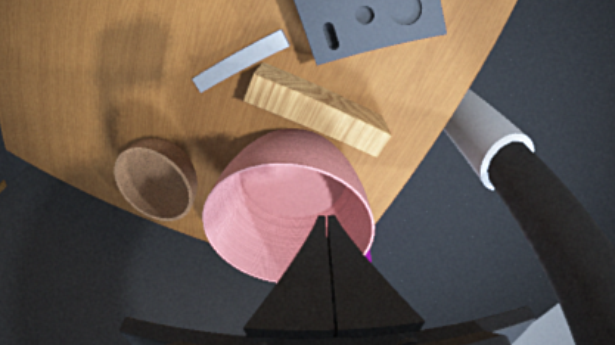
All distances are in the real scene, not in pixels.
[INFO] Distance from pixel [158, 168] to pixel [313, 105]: 24.0 centimetres
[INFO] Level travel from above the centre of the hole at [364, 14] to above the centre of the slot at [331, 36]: 3.4 centimetres
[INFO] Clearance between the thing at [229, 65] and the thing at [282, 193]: 7.3 centimetres
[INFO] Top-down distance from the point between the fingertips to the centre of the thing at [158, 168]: 23.3 centimetres
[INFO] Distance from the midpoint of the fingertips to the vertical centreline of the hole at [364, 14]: 8.3 centimetres
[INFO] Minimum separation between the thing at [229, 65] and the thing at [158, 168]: 7.6 centimetres
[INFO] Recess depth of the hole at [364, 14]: 0.7 centimetres
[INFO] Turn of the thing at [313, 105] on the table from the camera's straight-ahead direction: 68°
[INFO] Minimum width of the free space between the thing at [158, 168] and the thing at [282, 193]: 3.8 centimetres
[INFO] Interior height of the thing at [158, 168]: 4.5 centimetres
